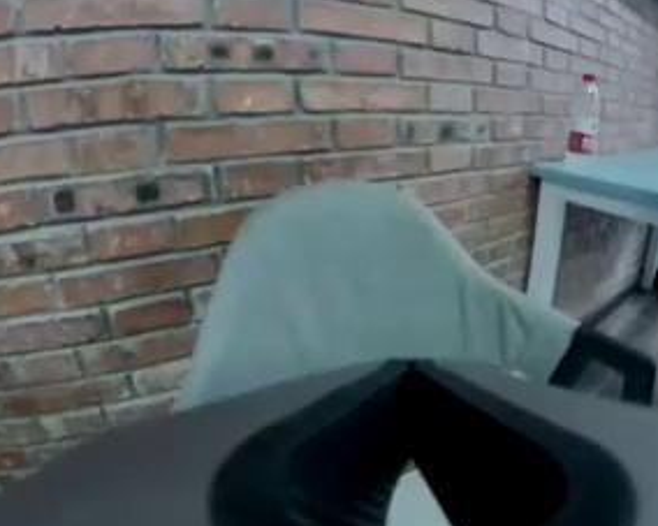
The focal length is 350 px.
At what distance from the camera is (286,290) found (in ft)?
1.318

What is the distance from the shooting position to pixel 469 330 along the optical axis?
47.0 centimetres

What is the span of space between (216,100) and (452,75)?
16.39 inches

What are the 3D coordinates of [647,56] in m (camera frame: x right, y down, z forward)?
(1.203, -0.753, 0.831)

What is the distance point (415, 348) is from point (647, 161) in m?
0.987

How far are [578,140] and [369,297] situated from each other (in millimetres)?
621

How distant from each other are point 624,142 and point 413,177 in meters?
0.972

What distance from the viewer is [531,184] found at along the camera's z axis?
743 millimetres

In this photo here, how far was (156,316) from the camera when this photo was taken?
0.507m

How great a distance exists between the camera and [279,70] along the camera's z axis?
44.2 cm

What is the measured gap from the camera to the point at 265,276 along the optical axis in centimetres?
38.6

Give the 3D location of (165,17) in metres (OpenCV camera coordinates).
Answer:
(-0.219, -0.293, 0.362)

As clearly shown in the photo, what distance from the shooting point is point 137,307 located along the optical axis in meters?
0.492

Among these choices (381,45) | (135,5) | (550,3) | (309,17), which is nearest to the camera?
(135,5)

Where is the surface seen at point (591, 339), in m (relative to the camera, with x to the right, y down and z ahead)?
(0.311, 0.107, 0.354)

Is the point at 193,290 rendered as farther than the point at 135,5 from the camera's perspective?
Yes

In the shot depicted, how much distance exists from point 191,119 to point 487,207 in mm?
604

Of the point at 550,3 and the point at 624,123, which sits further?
the point at 624,123

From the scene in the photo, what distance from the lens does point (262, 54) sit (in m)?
0.425

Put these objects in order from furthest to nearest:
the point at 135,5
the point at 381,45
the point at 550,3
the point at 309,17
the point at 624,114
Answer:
the point at 624,114
the point at 550,3
the point at 381,45
the point at 309,17
the point at 135,5

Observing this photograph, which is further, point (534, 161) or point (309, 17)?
point (534, 161)

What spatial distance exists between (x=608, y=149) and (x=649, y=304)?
36.98 inches

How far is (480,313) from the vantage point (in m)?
0.455
